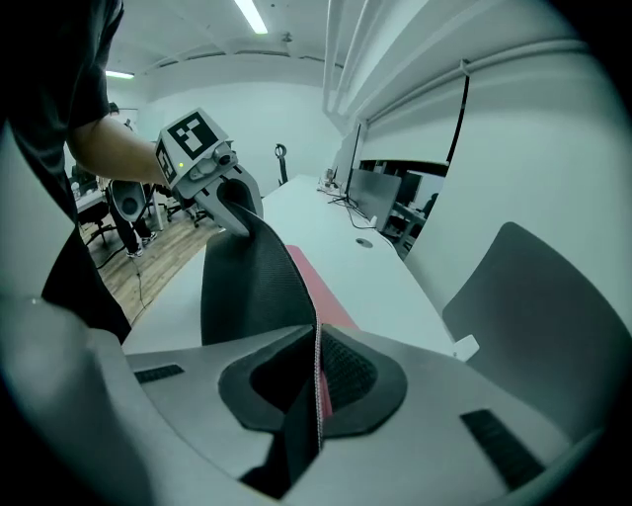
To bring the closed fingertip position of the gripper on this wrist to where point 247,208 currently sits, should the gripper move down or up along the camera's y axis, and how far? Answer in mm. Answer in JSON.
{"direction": "up", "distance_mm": 126}

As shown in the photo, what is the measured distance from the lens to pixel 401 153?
96.0 cm

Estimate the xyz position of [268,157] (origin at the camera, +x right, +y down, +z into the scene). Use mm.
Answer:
(-1019, -1914, 2691)

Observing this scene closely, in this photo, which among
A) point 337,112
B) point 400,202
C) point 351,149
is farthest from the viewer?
point 337,112

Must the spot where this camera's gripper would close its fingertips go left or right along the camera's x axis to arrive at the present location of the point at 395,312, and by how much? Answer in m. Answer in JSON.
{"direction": "right", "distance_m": 0.172}

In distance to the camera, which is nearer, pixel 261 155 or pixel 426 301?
pixel 426 301

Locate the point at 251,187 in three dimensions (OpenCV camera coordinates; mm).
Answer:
(-111, -106, 226)

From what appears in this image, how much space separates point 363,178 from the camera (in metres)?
0.89

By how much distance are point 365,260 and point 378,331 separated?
235mm

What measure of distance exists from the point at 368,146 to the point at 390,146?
2.354 feet

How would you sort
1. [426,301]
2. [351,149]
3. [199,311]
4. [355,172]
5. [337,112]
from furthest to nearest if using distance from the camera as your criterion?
[337,112] → [355,172] → [351,149] → [426,301] → [199,311]

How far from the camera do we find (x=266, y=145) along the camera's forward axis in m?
2.58

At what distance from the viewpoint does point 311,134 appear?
2510 mm

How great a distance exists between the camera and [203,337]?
0.17 m

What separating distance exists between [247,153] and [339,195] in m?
2.65

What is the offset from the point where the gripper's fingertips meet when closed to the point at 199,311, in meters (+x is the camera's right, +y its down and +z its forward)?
(-0.192, 0.050, 0.097)

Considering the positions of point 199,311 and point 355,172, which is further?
point 355,172

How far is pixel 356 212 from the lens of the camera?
0.87 m

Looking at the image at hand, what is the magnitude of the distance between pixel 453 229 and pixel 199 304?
2.803ft

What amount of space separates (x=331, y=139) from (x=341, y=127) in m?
0.32

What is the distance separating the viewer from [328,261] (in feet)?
1.31

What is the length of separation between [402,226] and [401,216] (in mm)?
301

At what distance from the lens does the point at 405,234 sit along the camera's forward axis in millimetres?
1737

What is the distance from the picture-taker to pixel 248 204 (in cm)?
23.3

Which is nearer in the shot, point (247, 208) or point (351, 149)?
point (247, 208)

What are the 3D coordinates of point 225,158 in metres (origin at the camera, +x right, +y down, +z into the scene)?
(-0.130, -0.131, 0.172)

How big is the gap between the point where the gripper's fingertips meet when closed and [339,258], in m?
0.32
